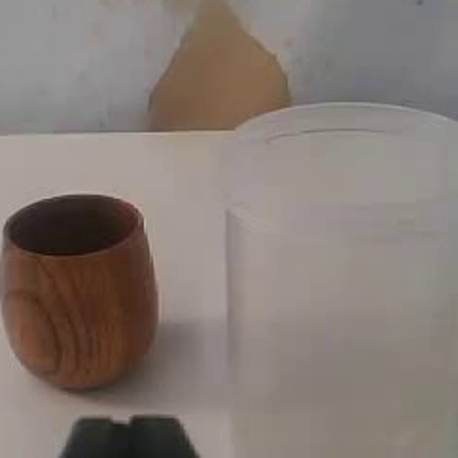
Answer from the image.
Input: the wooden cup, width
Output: ~72 mm.
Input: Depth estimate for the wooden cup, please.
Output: ~404 mm.
